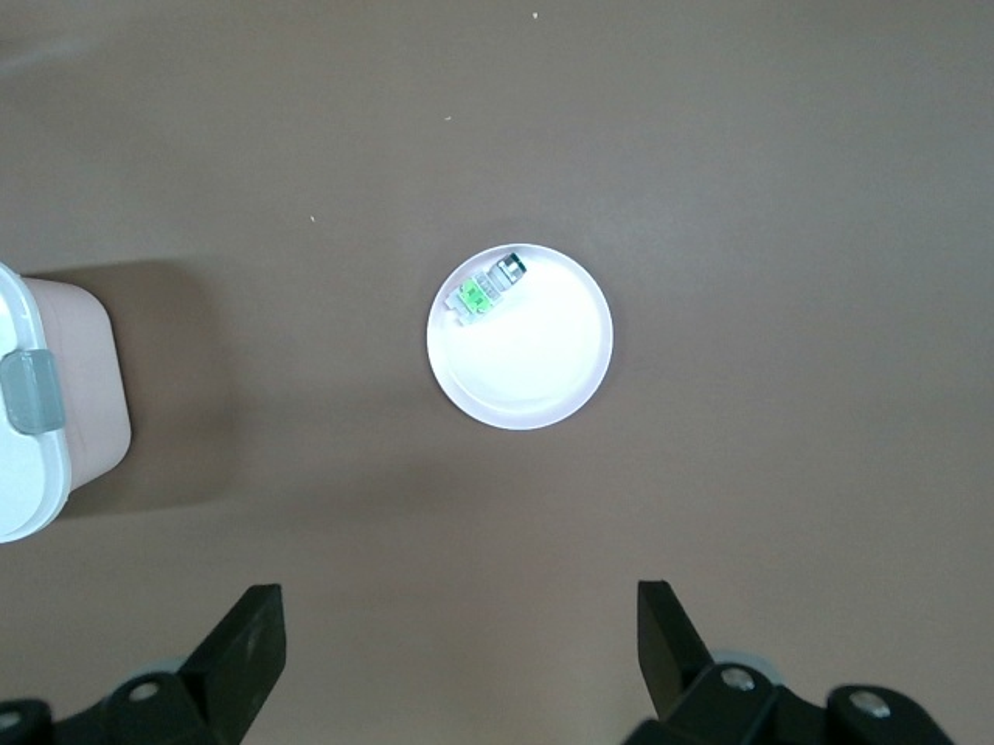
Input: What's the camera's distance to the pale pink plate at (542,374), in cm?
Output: 61.6 cm.
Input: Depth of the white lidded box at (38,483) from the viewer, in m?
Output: 0.477 m.
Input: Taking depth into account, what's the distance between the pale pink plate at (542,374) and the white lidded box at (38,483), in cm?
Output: 44.5 cm.
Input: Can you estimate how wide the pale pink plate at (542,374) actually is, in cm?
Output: 18.6 cm.
